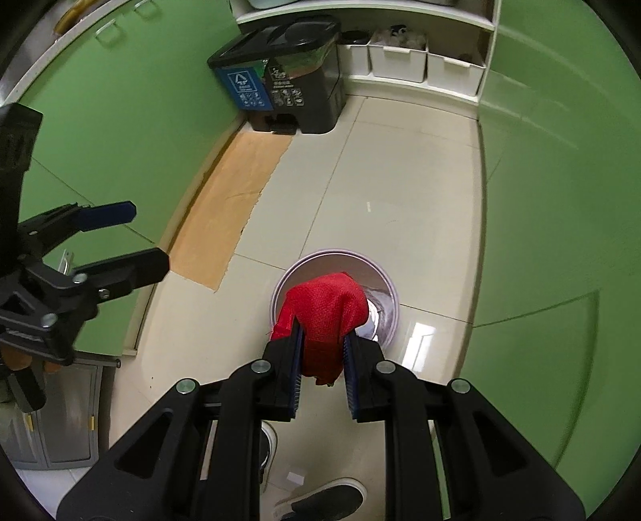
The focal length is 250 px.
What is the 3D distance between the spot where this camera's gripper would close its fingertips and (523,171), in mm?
473

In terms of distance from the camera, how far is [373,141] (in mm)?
742

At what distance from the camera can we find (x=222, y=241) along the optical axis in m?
0.718

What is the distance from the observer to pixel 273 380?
7.3 cm

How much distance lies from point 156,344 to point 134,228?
1.239 feet

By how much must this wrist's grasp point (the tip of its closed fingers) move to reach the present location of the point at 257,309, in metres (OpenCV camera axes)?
(-0.167, 0.095, 0.494)

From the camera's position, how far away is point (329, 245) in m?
0.645

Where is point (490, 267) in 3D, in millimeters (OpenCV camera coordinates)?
(368, 17, 443)

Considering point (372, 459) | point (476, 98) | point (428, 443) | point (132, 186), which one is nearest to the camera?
point (428, 443)

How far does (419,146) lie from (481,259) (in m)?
0.412

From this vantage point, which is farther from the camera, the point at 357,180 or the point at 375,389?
the point at 357,180

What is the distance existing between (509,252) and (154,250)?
50.5 centimetres

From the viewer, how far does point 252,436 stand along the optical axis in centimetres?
4.7

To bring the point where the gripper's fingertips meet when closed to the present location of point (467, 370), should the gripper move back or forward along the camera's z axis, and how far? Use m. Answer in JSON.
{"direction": "forward", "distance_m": 0.269}

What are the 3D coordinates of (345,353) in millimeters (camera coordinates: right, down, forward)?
(10, 37, 92)

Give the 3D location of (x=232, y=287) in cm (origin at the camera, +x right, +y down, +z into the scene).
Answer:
(-24.6, 8.0, 65.8)

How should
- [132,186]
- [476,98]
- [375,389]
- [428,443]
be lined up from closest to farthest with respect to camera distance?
[428,443]
[375,389]
[132,186]
[476,98]

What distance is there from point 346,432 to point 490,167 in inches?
30.49

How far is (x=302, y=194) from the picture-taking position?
717 mm

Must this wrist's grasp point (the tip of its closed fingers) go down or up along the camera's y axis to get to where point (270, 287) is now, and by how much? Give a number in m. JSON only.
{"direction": "down", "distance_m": 0.036}

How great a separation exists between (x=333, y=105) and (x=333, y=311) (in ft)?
2.772

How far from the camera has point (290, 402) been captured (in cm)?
6.2

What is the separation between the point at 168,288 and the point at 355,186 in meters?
0.683

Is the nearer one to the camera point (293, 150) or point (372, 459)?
point (372, 459)

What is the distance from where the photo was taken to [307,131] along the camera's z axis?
0.804 metres

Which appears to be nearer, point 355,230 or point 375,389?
point 375,389

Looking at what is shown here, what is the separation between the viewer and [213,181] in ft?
2.687
